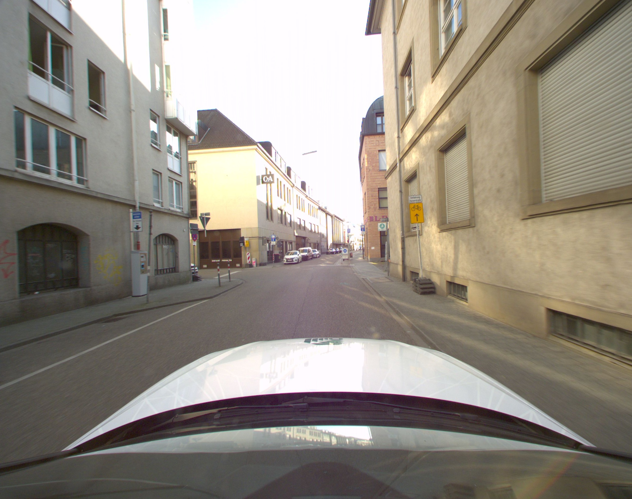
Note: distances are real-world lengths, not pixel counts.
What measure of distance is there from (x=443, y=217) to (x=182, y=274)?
12.1m

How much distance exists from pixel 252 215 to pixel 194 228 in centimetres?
1110

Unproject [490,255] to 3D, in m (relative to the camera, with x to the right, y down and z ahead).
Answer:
(3.27, 0.14, 4.55)

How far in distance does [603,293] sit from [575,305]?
348 millimetres

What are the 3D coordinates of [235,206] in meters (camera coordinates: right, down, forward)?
(-8.81, -4.22, 24.58)

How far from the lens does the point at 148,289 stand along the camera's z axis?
9074 mm

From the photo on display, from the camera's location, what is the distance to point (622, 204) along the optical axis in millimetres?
2474

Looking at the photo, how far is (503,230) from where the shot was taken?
4184 mm

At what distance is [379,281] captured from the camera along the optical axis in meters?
10.3

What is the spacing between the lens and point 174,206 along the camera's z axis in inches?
465

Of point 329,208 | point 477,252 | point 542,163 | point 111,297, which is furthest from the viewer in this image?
point 329,208

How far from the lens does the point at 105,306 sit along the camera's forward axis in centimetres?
742

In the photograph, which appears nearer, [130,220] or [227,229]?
[130,220]

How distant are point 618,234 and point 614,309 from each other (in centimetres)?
81

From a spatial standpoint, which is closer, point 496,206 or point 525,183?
point 525,183

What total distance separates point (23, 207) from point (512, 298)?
430 inches

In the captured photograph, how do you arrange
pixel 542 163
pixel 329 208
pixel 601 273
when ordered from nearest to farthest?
pixel 601 273
pixel 542 163
pixel 329 208

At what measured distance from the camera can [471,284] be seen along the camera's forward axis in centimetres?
516

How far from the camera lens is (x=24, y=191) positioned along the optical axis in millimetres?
5869

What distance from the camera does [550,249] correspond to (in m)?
3.29

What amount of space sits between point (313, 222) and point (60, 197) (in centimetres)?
4698

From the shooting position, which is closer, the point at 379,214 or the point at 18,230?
the point at 18,230

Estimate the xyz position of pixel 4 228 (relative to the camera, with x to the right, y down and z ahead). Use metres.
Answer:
(-7.33, -0.44, 5.49)
